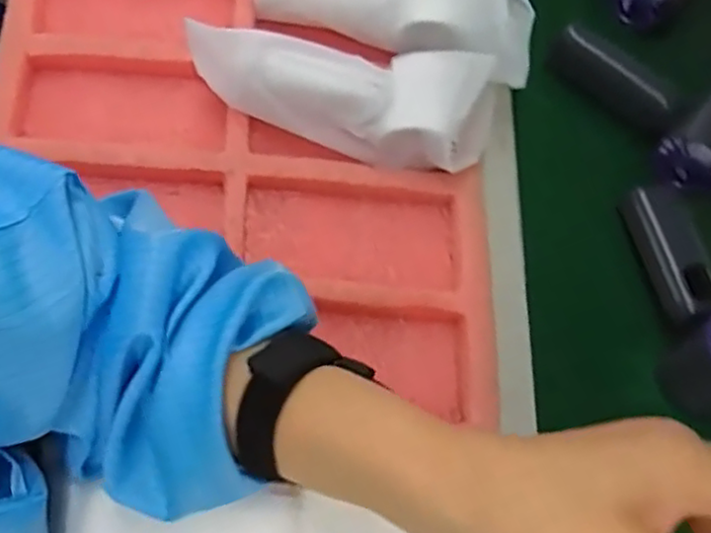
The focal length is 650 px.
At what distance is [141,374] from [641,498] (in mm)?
193

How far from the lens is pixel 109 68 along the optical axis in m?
0.44

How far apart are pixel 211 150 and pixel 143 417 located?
19.9 cm

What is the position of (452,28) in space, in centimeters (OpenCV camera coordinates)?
(6.3, -15.8, 43.6)

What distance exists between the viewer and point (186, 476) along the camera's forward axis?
0.30 metres

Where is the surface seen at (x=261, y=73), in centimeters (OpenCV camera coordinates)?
(-6.1, -12.3, 40.8)

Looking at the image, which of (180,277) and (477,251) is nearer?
(180,277)

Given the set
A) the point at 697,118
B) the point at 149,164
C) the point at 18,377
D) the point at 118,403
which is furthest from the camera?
the point at 697,118

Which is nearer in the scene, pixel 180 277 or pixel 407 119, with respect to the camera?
pixel 180 277

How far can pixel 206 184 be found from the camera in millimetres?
425

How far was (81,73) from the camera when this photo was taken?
17.05 inches

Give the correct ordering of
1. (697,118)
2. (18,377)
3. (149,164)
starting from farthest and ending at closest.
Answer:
1. (697,118)
2. (149,164)
3. (18,377)

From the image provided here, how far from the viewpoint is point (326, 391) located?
11.00 inches

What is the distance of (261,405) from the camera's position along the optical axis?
0.961 ft

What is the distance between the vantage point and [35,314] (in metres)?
0.23

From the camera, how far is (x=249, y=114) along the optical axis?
16.92 inches

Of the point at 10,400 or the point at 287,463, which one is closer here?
the point at 10,400

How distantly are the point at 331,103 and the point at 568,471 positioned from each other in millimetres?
268

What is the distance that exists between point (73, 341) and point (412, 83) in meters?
0.27

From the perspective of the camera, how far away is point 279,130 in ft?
1.44

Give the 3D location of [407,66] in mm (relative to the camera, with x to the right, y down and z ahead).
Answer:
(33, -131, 431)

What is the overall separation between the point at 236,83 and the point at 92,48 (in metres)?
0.11

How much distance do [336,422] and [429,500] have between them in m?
0.05
